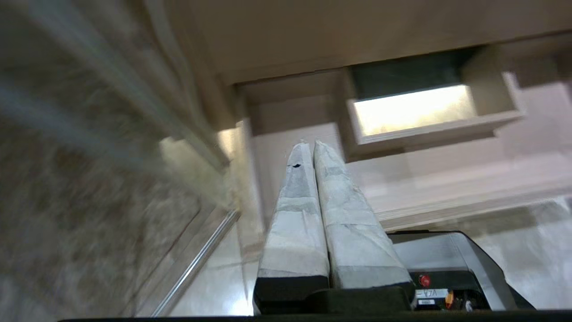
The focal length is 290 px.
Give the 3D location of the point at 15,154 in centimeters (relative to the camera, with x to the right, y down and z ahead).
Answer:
(-100.8, -4.5, 106.7)

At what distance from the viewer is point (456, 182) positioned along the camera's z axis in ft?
2.508

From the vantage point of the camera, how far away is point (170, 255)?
0.947 metres

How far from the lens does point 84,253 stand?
959mm

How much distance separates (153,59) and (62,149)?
0.890 m

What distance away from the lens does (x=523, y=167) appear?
2.536 feet

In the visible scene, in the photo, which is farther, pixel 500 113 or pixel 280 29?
pixel 500 113

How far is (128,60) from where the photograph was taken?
406 mm

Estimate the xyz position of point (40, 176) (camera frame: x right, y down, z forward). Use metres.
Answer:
(-0.890, 0.037, 1.038)

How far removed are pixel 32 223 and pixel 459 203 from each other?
1.325 meters

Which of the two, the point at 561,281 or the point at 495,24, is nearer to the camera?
the point at 495,24

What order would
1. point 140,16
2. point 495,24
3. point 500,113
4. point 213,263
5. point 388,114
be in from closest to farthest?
point 140,16
point 495,24
point 500,113
point 388,114
point 213,263

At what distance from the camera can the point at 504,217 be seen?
98.2cm

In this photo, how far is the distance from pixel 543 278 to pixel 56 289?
1.611m

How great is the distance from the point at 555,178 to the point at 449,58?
44.3 cm

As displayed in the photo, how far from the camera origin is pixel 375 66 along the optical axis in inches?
34.50

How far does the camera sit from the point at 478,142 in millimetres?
791

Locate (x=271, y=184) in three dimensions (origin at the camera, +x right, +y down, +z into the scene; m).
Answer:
(-0.036, 0.048, 0.763)

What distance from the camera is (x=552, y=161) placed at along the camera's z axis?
0.776 m

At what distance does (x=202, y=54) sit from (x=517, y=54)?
854 mm

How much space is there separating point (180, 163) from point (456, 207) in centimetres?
57.3

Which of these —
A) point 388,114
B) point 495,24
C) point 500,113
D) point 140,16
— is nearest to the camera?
point 140,16

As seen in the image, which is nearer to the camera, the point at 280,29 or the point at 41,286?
the point at 280,29
